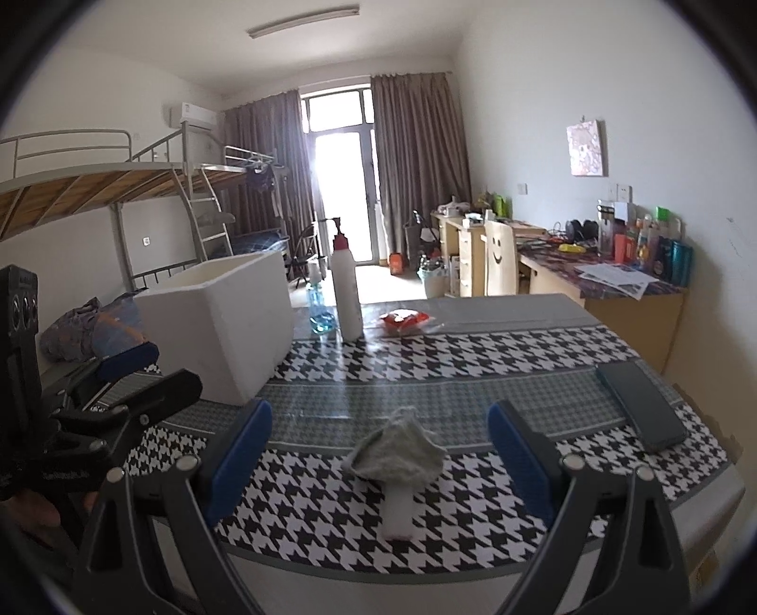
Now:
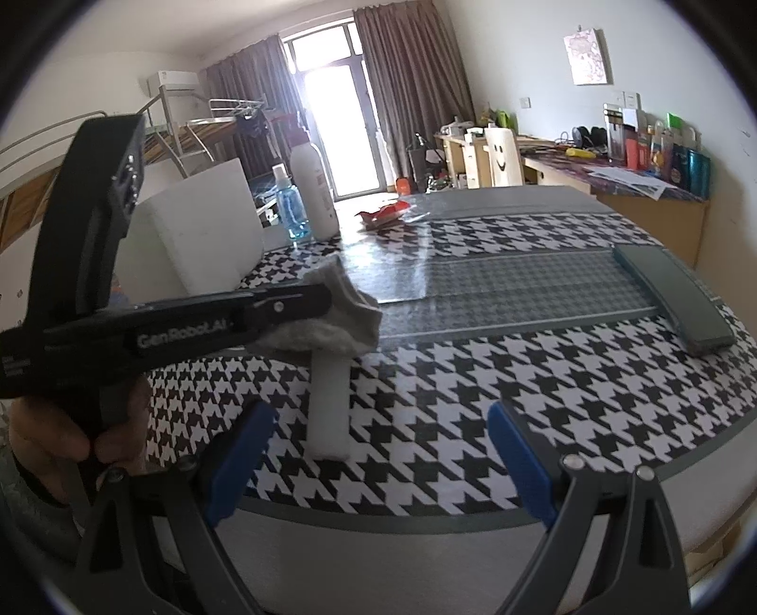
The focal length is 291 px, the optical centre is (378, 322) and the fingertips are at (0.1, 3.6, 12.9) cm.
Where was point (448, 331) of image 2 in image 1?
[472, 445]
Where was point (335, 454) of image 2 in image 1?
[401, 536]
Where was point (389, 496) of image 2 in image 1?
[444, 560]
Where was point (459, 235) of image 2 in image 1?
[472, 353]
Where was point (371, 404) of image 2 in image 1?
[423, 500]
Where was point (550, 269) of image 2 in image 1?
[545, 390]
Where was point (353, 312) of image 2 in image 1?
[426, 450]
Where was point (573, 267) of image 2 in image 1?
[564, 387]
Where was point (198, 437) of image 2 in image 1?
[270, 522]
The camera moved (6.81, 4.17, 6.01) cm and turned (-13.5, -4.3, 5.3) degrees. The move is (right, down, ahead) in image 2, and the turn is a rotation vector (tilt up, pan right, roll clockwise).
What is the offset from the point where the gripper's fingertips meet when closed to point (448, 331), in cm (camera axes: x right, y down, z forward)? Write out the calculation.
Match in image 1: (472, 445)
Lens distortion: too large to triangulate
Depth ~ 20.2 cm
Right of the camera = (x - centre x) * depth / focal length = (448 - 378) * 20.2 / 291 = 4.9 cm
Down from the camera = (y - centre y) * depth / focal length = (331 - 322) * 20.2 / 291 = 0.6 cm
From the fingertips = (right, down, depth) - fingertips = (4.9, 0.6, 20.2) - (0.1, 3.6, 12.9) = (4.8, -3.0, 7.3) cm
Between the fingers? no
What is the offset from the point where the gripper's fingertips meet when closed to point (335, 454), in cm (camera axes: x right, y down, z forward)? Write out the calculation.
Match in image 1: (401, 536)
Lens distortion: too large to triangulate
Depth ~ 13.7 cm
Right of the camera ~ -2.2 cm
Down from the camera ~ 6.8 cm
From the fingertips = (right, down, depth) - fingertips = (-2.2, 6.8, 13.7) - (0.1, 3.6, 12.9) = (-2.3, 3.2, 0.8) cm
Between the fingers? no
